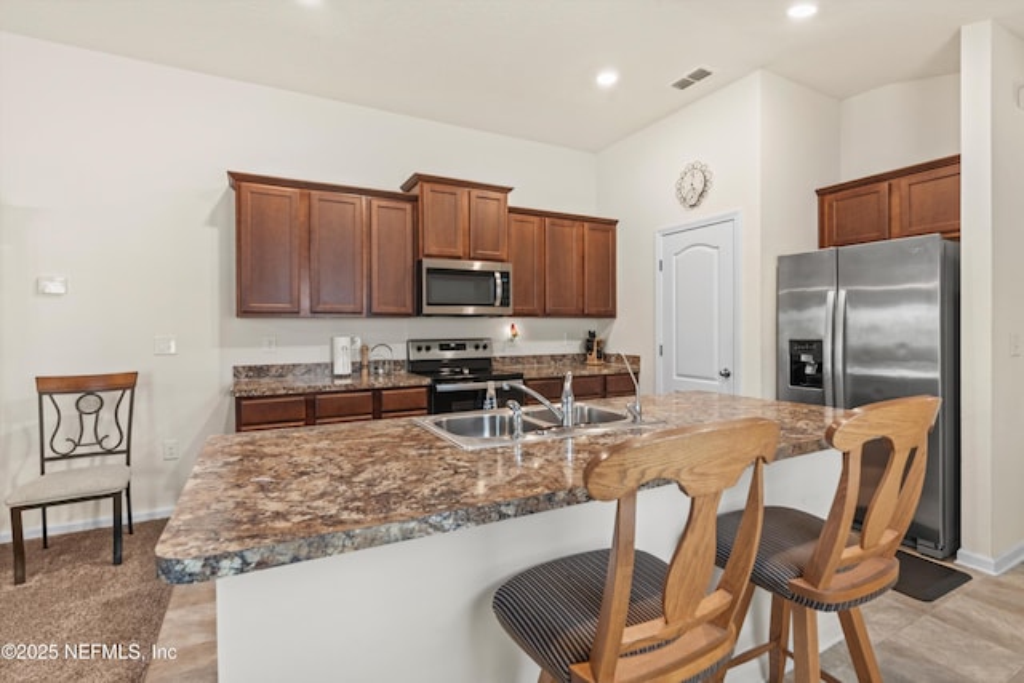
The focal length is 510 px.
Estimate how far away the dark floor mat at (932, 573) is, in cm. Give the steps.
Edges: (896, 553), (971, 579)
Actual size: about 41.0 cm
Size in pixels = sqrt((971 - 896)^2 + (579 - 553)^2) = 79 px
Distance = focal length * actual size / size in pixels = 510 * 41.0 / 79 = 264.7 cm
